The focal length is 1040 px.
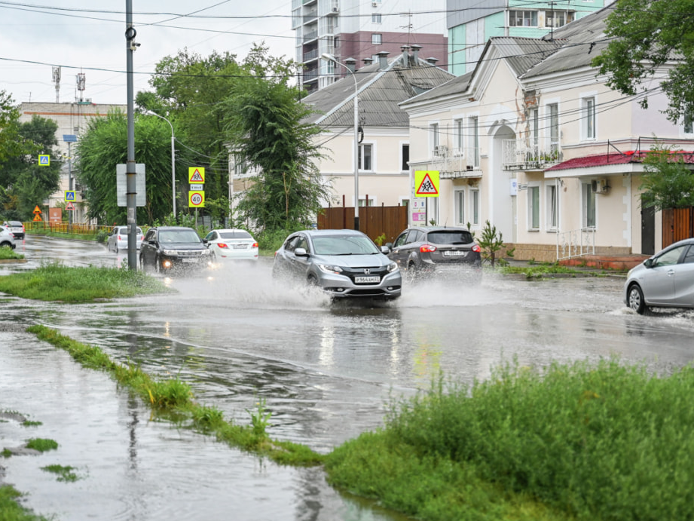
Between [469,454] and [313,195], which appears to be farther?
[313,195]

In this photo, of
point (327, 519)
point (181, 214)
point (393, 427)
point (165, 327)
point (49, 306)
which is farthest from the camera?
point (181, 214)

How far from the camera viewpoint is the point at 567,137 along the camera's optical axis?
41941 millimetres

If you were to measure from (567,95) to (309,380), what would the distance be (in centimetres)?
3272

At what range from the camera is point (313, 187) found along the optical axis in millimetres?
52626

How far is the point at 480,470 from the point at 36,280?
74.3 feet

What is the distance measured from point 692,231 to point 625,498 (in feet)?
92.1

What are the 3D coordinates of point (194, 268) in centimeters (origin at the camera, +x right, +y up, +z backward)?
(-485, -24, -3325)

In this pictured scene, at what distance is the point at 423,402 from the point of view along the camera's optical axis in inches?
293

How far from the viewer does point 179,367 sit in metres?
12.7

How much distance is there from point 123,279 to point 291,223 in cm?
2431

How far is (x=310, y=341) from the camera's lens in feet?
50.8

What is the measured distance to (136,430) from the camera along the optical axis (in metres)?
8.52

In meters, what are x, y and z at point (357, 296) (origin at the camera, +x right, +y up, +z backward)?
(0.22, -0.75, -21.47)

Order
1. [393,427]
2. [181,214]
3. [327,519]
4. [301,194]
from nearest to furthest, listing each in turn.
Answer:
[327,519]
[393,427]
[301,194]
[181,214]

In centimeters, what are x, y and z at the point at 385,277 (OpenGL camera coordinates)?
(80, -34, -2158)

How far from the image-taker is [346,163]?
210 ft

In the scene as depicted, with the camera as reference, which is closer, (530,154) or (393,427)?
(393,427)

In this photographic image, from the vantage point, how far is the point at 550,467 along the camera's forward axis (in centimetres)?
588

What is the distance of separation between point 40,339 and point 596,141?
28734 mm

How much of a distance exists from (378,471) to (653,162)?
93.8 ft

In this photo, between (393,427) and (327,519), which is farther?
(393,427)

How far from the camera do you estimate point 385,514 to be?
6.03m
